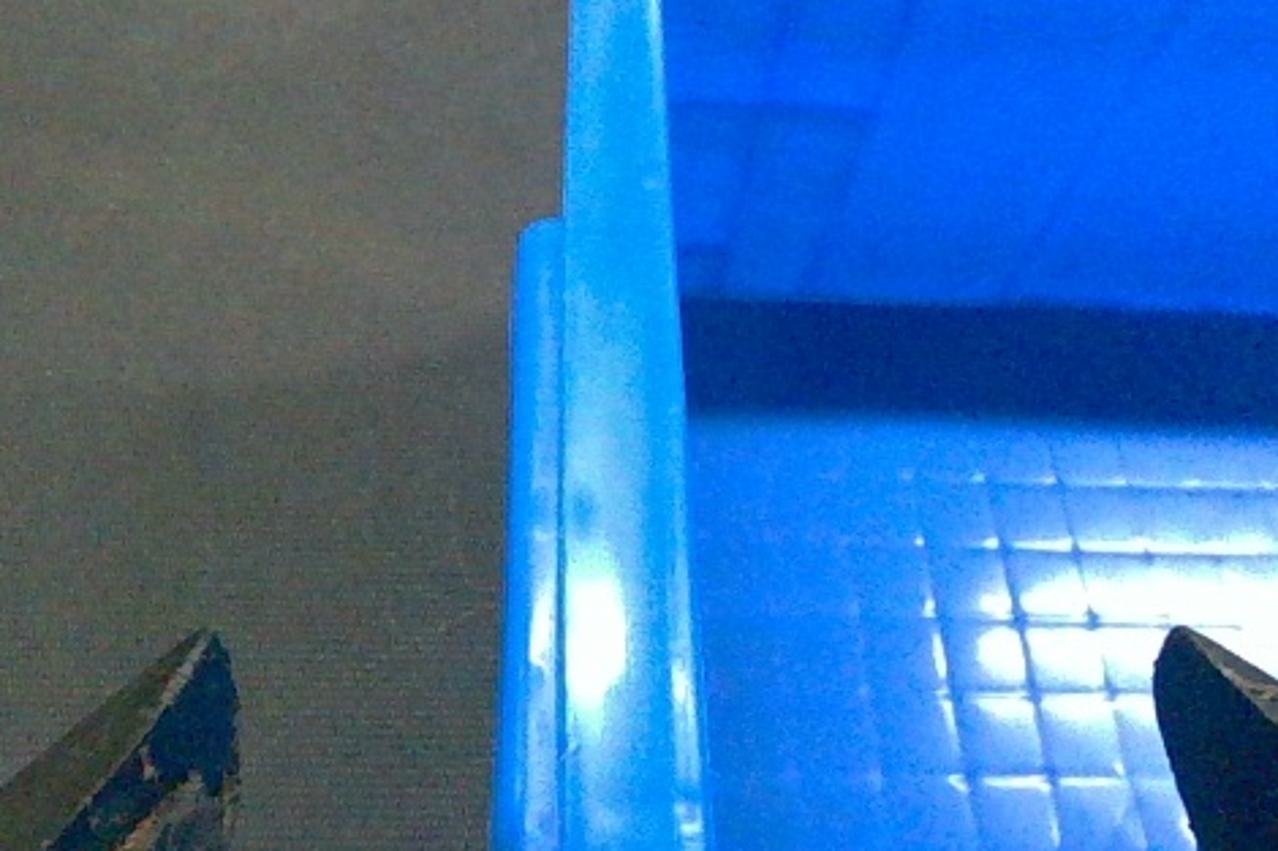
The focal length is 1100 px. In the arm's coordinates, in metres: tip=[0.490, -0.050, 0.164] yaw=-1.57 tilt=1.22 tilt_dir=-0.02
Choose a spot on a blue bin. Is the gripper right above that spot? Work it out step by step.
Blue bin: at (980, 322)
Where the gripper would land: (680, 748)
Gap right in the picture: about 0.124 m
Gap up in the picture: about 0.204 m
Picture right, in the arm's axes = (cos(yaw), sin(yaw)) = (cos(-1.57), sin(-1.57)) = (0.001, -1.000)
Picture up, in the arm's axes = (-sin(yaw), cos(yaw)) = (1.000, 0.001)
Move = gap right * picture right + gap up * picture up = 0.124 * (0.001, -1.000) + 0.204 * (1.000, 0.001) = (0.204, -0.124) m
Goal = tip + move = (0.490, -0.050) + (0.204, -0.124) = (0.694, -0.174) m
Length of the move = sqrt(0.204^2 + (-0.124)^2) = 0.239 m
Lined up (within 0.02 m)? 0.239 >= 0.02, so no
